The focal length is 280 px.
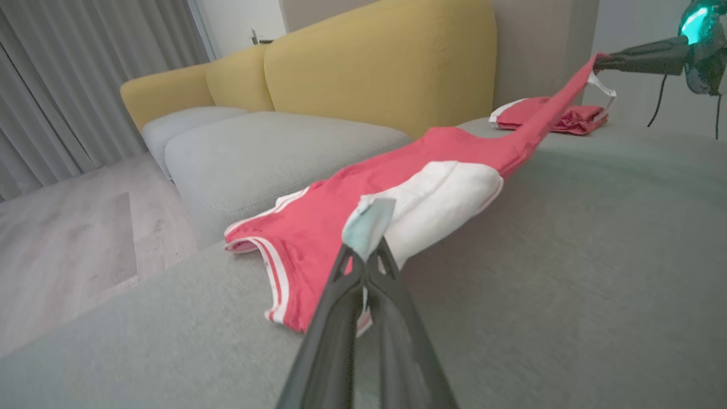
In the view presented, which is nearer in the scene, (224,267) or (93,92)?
(224,267)

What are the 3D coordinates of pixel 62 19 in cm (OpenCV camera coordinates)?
(-252.9, -167.1, 213.7)

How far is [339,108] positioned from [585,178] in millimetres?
887

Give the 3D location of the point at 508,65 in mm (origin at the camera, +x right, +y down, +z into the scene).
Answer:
(443, -462, 831)

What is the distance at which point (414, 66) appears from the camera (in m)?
0.730

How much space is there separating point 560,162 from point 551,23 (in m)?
0.612

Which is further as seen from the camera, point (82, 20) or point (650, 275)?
point (82, 20)

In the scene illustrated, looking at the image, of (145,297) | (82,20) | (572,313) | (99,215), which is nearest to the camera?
(572,313)

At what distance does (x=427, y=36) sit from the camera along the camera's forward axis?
68.1 cm

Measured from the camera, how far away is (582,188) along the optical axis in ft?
1.004

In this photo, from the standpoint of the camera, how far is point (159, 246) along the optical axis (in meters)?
1.107

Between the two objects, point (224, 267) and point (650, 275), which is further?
point (224, 267)

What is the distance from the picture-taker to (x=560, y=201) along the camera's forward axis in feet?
0.950

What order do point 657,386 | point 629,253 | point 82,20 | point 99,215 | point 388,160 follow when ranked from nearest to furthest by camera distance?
1. point 657,386
2. point 629,253
3. point 388,160
4. point 99,215
5. point 82,20

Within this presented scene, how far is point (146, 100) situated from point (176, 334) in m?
2.611

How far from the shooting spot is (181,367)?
19.5 centimetres

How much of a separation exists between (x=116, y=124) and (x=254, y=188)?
3094mm

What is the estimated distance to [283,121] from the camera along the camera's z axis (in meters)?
1.020

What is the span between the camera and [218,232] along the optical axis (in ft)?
1.750

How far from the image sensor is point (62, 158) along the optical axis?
2.405 metres

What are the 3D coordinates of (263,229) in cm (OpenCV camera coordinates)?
(-11.8, 1.5, 32.9)

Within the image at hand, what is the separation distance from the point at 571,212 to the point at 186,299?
384 mm

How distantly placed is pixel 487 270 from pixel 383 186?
0.186m
